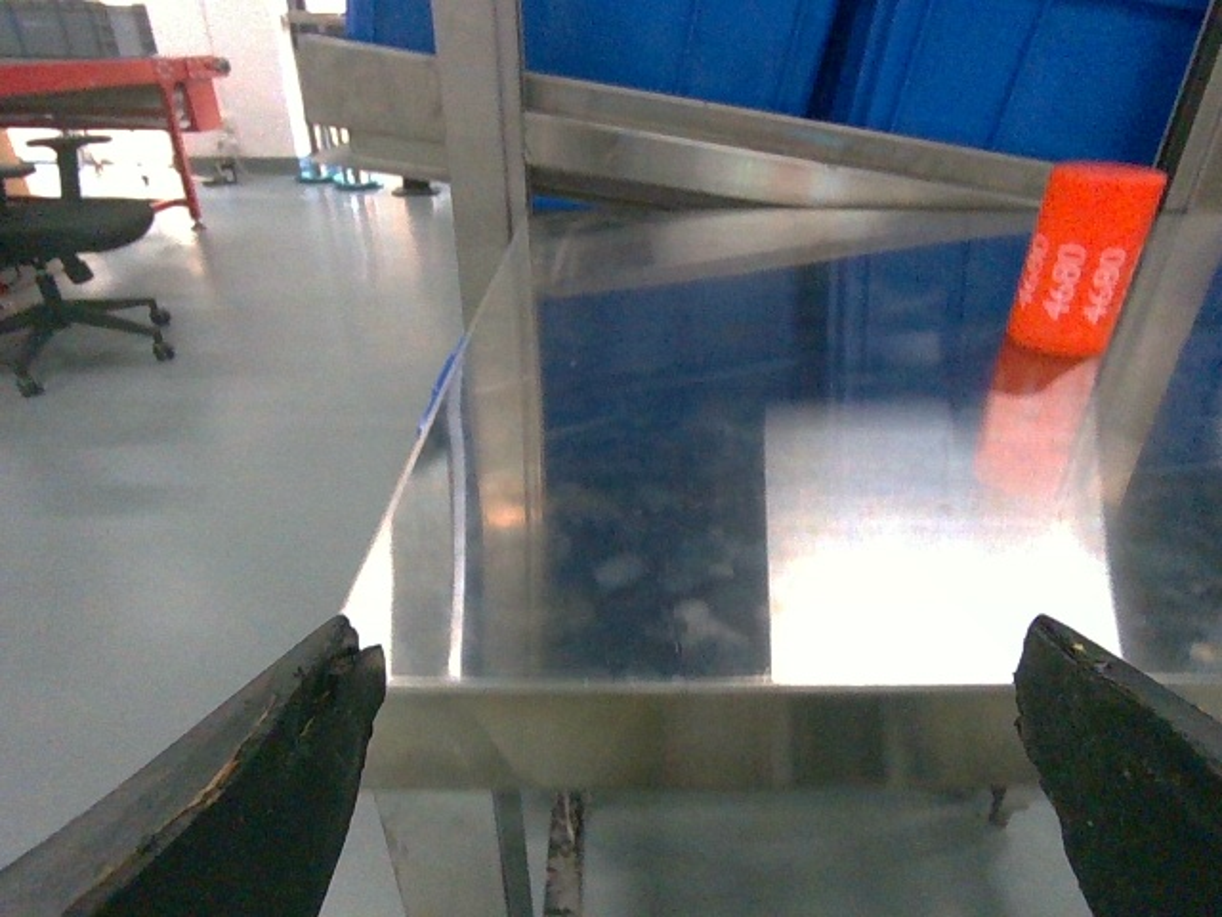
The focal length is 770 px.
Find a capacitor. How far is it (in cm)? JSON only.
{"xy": [1081, 260], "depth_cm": 35.4}
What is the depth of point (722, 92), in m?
0.75
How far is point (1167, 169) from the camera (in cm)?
67.1
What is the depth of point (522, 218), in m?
0.62
